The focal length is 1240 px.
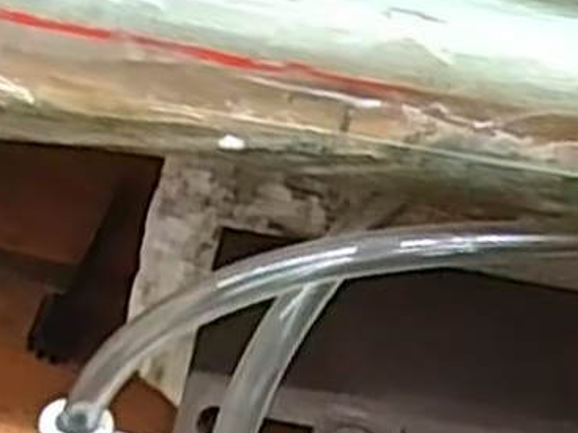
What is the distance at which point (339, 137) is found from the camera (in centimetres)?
23.8

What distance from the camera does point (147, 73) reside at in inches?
9.61

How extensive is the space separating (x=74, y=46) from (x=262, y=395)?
7.8 centimetres

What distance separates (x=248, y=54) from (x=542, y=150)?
5.9 centimetres

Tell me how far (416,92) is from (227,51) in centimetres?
3.8

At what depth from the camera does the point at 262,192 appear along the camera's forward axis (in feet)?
1.103

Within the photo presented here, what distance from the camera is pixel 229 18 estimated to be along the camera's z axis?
0.239 m

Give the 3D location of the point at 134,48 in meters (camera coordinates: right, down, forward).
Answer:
(-0.030, -0.033, 0.243)

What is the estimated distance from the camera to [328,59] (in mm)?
236

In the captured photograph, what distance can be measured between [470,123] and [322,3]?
3.6 cm

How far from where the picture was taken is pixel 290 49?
23.7cm

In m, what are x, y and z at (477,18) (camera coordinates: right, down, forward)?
(0.035, -0.037, 0.229)

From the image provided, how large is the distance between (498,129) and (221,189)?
11.9cm

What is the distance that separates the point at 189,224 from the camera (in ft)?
1.097

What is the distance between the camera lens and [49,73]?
0.249 meters

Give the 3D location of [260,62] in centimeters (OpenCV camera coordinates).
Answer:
(-0.5, -3.0, 24.0)

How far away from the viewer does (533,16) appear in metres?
0.229
